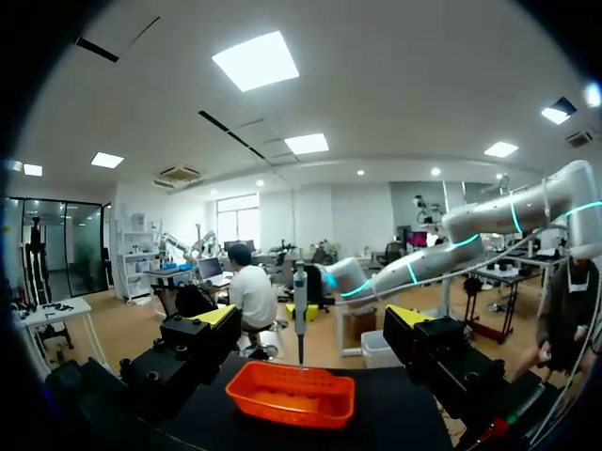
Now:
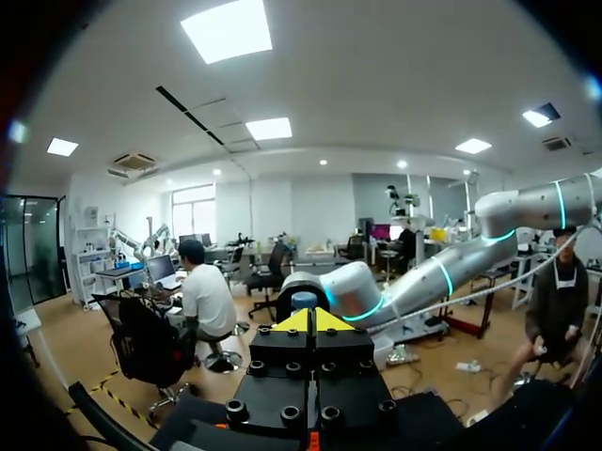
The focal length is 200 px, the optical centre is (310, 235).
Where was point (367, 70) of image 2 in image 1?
[388, 87]
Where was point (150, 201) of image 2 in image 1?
[196, 209]
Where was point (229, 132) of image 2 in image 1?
[270, 147]
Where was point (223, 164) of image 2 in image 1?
[265, 176]
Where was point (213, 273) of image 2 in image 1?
[258, 273]
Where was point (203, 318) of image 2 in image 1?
[247, 311]
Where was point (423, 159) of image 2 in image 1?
[455, 165]
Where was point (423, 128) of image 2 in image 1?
[450, 135]
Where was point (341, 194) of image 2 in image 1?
[380, 203]
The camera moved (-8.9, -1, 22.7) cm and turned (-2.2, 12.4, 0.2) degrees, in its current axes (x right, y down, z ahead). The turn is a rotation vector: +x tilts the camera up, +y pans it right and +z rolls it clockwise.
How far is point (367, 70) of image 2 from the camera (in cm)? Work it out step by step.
Same point in image 1: (388, 87)
Lens distortion: too large to triangulate
Depth ~ 135.0 cm
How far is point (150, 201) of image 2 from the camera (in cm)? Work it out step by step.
Same point in image 1: (196, 209)
Lens distortion: too large to triangulate
Depth ~ 418.5 cm
